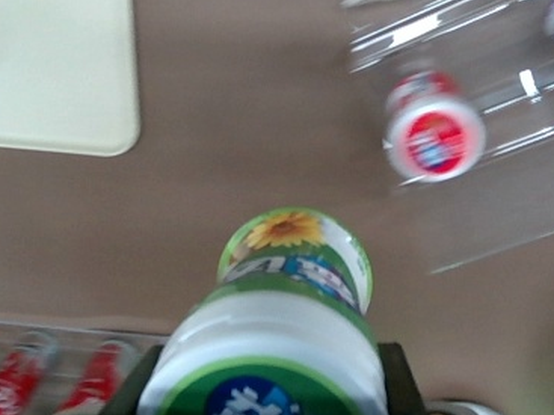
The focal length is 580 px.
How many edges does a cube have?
A cube has 12 edges.
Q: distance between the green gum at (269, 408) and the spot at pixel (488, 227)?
502 mm
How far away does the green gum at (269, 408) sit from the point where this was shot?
121 mm
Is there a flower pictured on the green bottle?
Yes, there is a yellow flower on its label.
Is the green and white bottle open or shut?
It's shut.
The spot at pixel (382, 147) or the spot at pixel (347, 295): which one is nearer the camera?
the spot at pixel (347, 295)
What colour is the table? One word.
Brown
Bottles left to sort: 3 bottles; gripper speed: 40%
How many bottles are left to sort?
There are 3 bottles left to sort.
